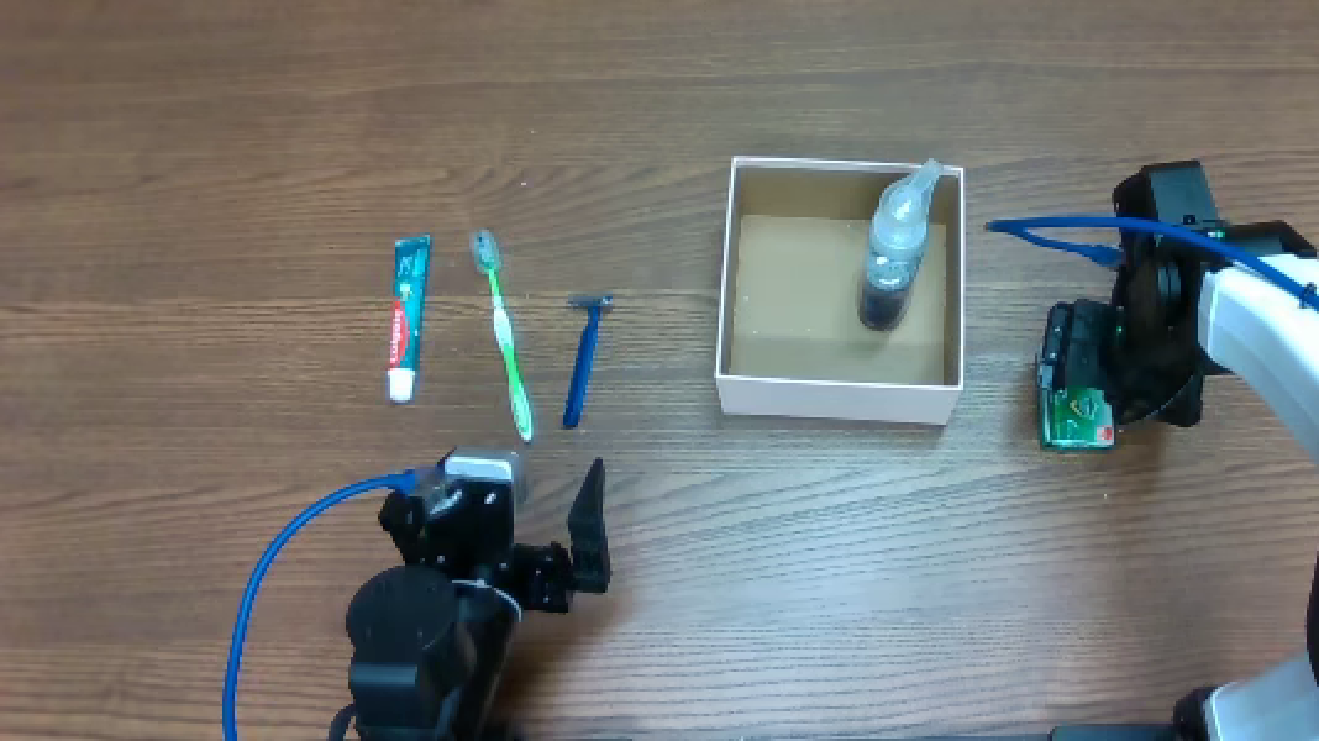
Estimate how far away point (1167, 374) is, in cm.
76.7
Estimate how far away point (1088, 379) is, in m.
0.809
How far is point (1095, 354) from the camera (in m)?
0.816
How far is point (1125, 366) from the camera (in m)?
0.784
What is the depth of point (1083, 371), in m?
0.810
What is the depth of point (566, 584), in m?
0.732
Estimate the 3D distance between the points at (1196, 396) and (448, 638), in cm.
53.3
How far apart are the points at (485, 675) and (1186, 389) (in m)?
0.514
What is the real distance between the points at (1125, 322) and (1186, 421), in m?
0.110
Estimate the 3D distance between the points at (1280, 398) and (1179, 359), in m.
0.169
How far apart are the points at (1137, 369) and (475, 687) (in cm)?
47.3
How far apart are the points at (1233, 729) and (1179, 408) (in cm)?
23.3
